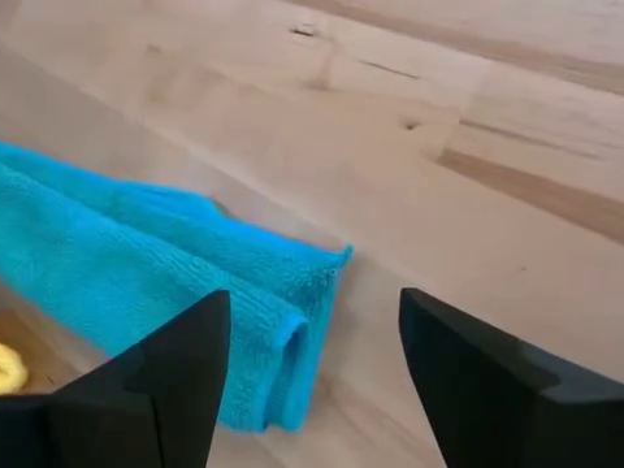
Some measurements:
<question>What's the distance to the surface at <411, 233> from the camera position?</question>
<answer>About 0.17 metres from the camera.</answer>
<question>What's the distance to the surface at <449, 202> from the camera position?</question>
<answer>About 0.16 metres from the camera.</answer>
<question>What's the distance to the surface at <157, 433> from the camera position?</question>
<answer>About 0.06 metres from the camera.</answer>
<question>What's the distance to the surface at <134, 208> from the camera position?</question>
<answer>About 0.21 metres from the camera.</answer>
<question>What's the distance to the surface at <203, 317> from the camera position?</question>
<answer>About 0.08 metres from the camera.</answer>
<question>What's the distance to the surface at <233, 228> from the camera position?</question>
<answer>About 0.19 metres from the camera.</answer>
